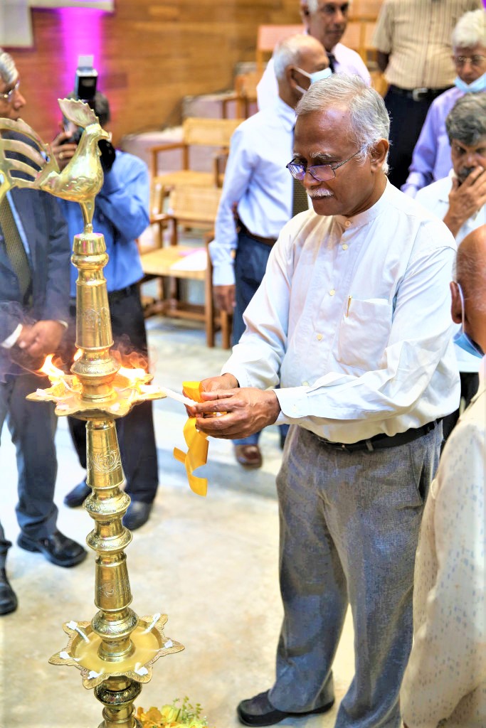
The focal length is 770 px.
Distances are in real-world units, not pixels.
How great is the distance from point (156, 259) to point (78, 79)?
3425 mm

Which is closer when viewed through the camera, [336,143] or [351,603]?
[336,143]

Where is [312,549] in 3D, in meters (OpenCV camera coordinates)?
(0.19, 0.51, 2.11)

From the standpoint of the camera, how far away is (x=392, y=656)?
2.03 m

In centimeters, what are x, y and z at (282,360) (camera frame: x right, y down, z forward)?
(10, -1, 205)

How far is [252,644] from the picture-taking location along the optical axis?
2.74m

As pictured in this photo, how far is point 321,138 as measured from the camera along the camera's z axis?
1715 mm

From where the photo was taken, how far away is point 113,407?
1218mm

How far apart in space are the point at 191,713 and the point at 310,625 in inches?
16.1

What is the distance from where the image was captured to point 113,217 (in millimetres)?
3229

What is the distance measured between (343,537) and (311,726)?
750mm

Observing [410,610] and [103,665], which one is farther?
[410,610]

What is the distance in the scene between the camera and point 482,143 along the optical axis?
2.69 m

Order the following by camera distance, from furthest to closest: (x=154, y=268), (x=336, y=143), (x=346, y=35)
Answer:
(x=346, y=35)
(x=154, y=268)
(x=336, y=143)

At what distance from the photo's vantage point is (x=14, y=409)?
2029 mm

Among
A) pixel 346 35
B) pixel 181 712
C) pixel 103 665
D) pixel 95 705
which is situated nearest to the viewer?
pixel 103 665

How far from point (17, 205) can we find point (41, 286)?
27 centimetres

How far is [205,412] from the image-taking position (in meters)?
1.65

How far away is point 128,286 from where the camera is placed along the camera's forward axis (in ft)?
11.0

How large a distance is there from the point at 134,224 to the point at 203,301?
3.15m

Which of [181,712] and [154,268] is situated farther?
[154,268]

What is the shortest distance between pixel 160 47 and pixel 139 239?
2.43 meters

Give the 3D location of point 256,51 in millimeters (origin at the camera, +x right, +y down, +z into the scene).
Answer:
(158, -3655, 8977)
